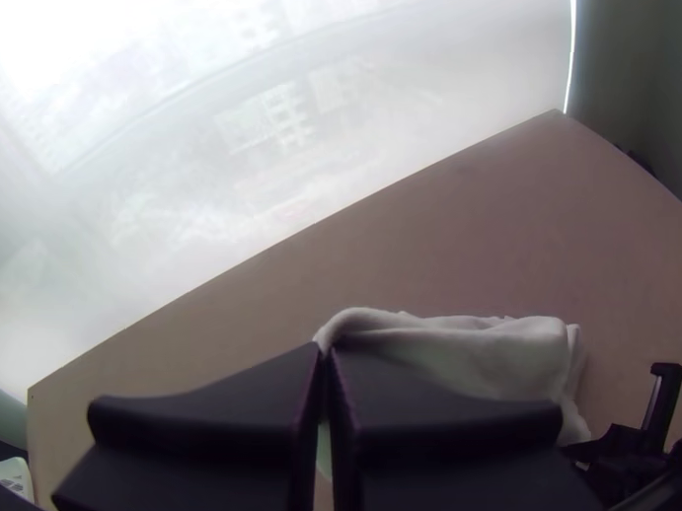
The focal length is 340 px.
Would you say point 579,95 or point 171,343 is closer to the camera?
point 171,343

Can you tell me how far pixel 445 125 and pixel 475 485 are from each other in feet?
2.426

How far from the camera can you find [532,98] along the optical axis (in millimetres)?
717

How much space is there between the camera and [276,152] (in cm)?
57.2

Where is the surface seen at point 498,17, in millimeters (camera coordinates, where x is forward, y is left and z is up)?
(536, -344, 507)

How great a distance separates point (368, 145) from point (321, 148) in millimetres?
97

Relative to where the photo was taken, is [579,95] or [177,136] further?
[579,95]

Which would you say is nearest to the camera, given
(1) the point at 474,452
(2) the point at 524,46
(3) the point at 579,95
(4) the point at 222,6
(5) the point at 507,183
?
(1) the point at 474,452

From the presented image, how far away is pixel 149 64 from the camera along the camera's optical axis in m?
0.378

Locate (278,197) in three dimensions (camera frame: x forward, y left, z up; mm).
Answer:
(628, 116, 109)

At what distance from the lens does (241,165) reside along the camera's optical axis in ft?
1.831

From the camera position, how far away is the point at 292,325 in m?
0.402

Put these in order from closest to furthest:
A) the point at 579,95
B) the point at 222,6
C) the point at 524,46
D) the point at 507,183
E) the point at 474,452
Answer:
the point at 474,452 < the point at 222,6 < the point at 507,183 < the point at 524,46 < the point at 579,95

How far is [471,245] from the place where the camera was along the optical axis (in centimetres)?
41.7

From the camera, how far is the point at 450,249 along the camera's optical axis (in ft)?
1.379

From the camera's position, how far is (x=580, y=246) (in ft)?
1.227

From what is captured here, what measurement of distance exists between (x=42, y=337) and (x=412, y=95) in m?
0.976

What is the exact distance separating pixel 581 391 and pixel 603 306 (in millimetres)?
112

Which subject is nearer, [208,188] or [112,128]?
[112,128]

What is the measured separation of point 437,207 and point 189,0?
1.536ft

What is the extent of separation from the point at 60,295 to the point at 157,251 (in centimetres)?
25.6

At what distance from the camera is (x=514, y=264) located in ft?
1.259

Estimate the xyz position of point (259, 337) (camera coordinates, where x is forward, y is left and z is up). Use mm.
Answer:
(401, 100, -101)
